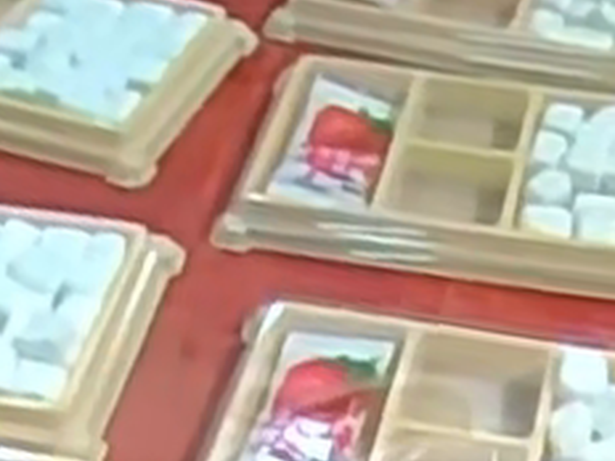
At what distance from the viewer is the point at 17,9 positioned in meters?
0.524

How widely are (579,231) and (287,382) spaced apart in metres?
0.092

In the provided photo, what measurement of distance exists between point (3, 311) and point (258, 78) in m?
0.132

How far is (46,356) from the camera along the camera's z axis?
1.322 feet

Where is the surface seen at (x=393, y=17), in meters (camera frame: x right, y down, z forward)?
(0.025, -0.063, 0.512)

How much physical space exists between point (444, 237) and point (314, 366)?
5.5 centimetres

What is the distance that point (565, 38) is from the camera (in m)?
0.507

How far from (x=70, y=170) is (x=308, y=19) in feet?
0.290

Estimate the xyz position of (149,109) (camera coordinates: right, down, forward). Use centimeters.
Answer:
(-4.3, -3.3, 48.5)

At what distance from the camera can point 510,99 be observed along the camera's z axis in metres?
0.492

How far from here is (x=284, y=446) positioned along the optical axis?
1.273 ft

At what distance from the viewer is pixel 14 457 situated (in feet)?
1.264

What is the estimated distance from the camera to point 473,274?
1.449ft

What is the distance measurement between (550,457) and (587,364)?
2.6 centimetres

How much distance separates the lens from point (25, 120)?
0.483 m

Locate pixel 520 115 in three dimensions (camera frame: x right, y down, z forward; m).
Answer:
(0.061, -0.033, 0.492)

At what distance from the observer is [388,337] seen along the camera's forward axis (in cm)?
41.3

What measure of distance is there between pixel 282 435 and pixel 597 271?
3.84 inches
